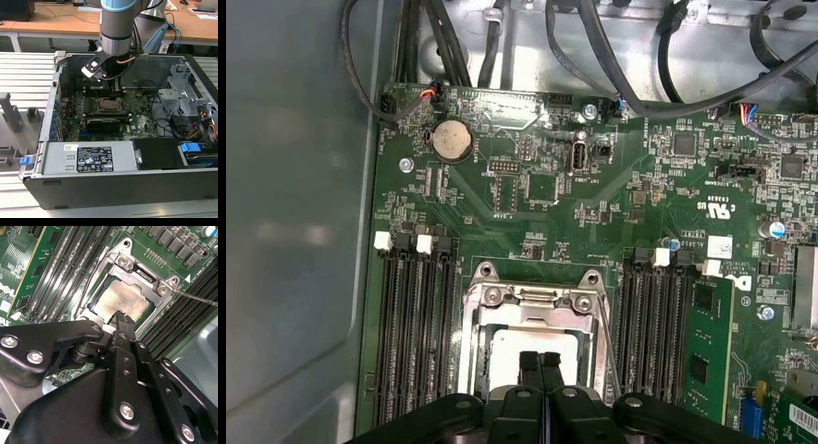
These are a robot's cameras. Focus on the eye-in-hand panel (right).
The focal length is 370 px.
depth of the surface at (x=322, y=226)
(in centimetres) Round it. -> about 15 centimetres
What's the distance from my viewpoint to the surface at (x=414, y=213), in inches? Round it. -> about 8 inches
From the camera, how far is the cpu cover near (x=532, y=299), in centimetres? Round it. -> about 19 centimetres
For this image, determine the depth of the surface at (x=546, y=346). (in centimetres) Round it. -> about 18 centimetres
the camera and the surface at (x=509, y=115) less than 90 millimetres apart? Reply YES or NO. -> NO
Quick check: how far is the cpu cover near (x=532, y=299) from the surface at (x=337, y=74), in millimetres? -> about 135 millimetres
